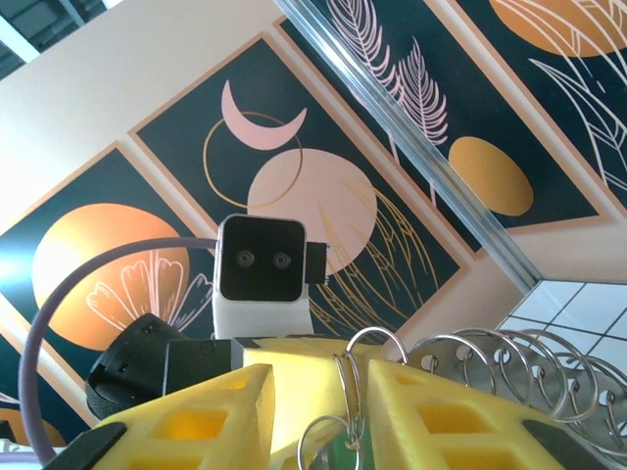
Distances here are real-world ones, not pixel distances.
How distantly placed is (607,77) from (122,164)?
72.3 cm

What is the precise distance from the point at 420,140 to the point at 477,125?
0.150m

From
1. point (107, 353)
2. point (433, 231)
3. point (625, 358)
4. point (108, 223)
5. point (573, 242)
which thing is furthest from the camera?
point (433, 231)

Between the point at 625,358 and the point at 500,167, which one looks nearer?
the point at 625,358

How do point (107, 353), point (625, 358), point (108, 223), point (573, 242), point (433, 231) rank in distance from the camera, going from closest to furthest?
point (107, 353)
point (625, 358)
point (573, 242)
point (108, 223)
point (433, 231)

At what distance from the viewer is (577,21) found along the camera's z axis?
1.320ft

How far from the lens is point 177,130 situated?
2.356 ft

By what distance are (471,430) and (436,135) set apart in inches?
28.74

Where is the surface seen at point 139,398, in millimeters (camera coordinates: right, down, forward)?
(-100, 91, 220)

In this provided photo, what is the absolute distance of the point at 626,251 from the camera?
0.564 metres

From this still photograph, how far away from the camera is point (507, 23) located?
0.462 metres

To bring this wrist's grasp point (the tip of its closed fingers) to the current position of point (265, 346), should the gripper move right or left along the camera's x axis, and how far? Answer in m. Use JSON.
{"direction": "left", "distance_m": 0.018}

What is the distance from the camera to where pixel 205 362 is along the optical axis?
16.4 centimetres

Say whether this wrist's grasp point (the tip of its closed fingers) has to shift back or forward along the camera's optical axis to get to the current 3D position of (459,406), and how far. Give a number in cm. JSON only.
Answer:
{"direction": "back", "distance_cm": 2.3}

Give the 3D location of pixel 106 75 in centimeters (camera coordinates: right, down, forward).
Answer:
(-37.8, -29.8, 70.0)

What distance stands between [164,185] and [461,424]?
0.717 metres

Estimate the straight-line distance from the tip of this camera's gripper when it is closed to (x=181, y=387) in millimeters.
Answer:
90

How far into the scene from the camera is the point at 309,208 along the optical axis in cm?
75.1

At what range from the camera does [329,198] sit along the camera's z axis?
0.758m

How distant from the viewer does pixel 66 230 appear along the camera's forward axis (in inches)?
26.55

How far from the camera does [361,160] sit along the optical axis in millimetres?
772

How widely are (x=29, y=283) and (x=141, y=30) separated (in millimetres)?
497

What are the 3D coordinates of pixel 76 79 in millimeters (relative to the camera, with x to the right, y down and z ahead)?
(-426, -287, 690)

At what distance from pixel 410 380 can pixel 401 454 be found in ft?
0.067

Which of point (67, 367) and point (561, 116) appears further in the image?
point (67, 367)

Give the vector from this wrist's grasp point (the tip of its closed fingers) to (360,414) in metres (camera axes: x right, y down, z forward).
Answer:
(0.010, 0.010, 0.004)
